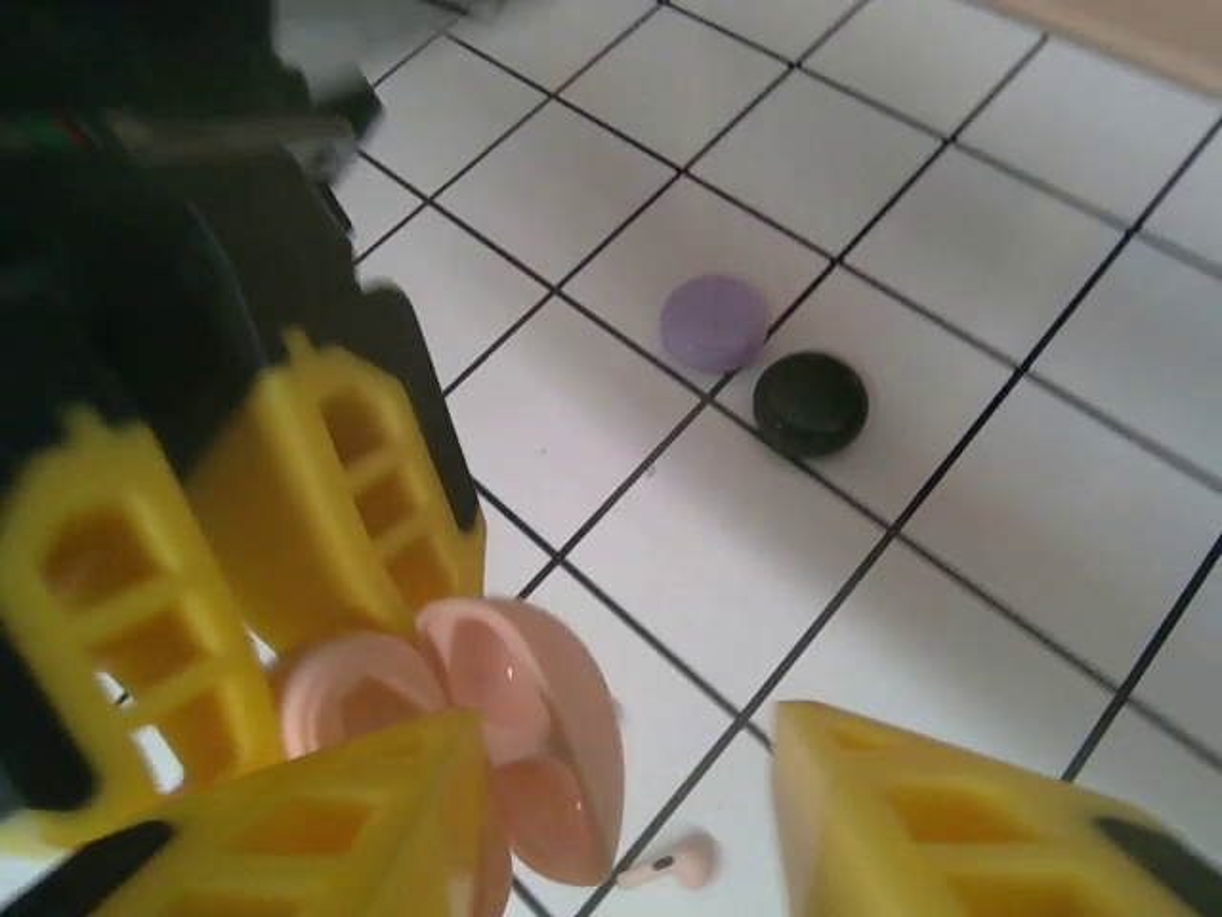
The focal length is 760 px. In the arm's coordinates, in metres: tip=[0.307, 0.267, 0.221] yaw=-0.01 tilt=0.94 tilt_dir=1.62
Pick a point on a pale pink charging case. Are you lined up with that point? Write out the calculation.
Pale pink charging case: pixel (499, 658)
Spot straight below the gripper: (635, 757)
Gap right in the picture ≈ -0.016 m
Gap up in the picture ≈ 0.011 m
Picture right, in the arm's axes = (cos(yaw), sin(yaw)) = (cos(-0.01), sin(-0.01)) = (1.000, -0.010)
Picture up, in the arm's axes = (-sin(yaw), cos(yaw)) = (0.010, 1.000)
Move = gap right · picture right + gap up · picture up = -0.016 · (1.000, -0.010) + 0.011 · (0.010, 1.000) = (-0.016, 0.011) m
Goal = tip + move = (0.307, 0.267) + (-0.016, 0.011) = (0.291, 0.278) m
Length of the move = √((-0.016)² + 0.011²) = 0.019 m
Lined up (within 0.02 m)? 0.019 < 0.02, so yes
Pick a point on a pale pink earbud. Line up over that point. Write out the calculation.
Pale pink earbud: pixel (690, 860)
Spot straight below the gripper: (635, 757)
Gap right in the picture ≈ 0.005 m
Gap up in the picture ≈ -0.014 m
Picture right, in the arm's axes = (cos(yaw), sin(yaw)) = (cos(-0.01), sin(-0.01)) = (1.000, -0.010)
Picture up, in the arm's axes = (-sin(yaw), cos(yaw)) = (0.010, 1.000)
Move = gap right · picture right + gap up · picture up = 0.005 · (1.000, -0.010) + (-0.014) · (0.010, 1.000) = (0.005, -0.014) m
Goal = tip + move = (0.307, 0.267) + (0.005, -0.014) = (0.312, 0.253) m
Length of the move = √(0.005² + (-0.014)²) = 0.015 m
Lined up already (within 0.02 m)? 0.015 < 0.02, so yes
